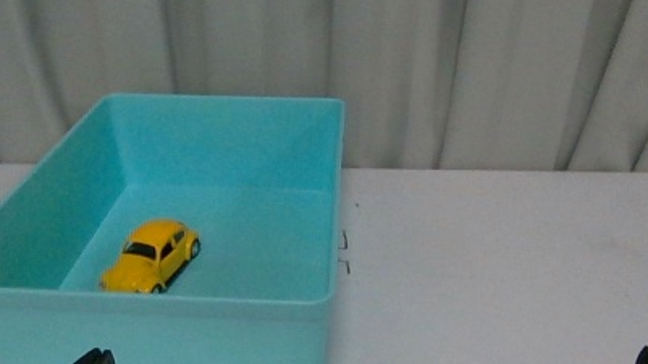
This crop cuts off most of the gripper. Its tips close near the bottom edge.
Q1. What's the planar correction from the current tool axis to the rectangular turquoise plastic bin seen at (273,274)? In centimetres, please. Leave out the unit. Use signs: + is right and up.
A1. -3.6, -23.8

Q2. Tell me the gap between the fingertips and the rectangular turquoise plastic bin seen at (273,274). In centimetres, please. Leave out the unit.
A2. 43.5

